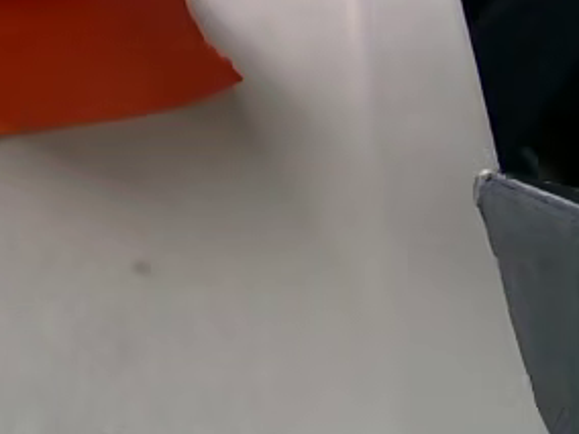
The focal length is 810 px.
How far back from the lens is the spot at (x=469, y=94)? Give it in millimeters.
275 millimeters

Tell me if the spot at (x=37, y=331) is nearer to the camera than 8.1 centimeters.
no

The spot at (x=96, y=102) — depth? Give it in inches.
6.9 inches

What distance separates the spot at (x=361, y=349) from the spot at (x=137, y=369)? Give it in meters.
0.058 meters

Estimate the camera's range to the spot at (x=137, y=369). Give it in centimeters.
15.0 centimeters

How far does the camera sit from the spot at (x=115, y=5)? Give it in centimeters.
19.6 centimeters

